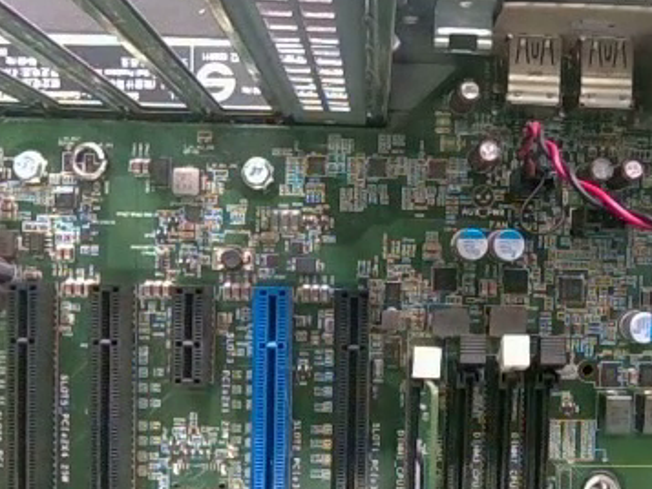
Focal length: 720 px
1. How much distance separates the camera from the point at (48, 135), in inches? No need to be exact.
8
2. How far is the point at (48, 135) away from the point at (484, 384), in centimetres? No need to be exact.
13
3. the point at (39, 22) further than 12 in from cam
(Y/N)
N.
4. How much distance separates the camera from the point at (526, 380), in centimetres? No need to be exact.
18
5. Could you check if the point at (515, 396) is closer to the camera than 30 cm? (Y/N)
Y.
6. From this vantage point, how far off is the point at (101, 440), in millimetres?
189
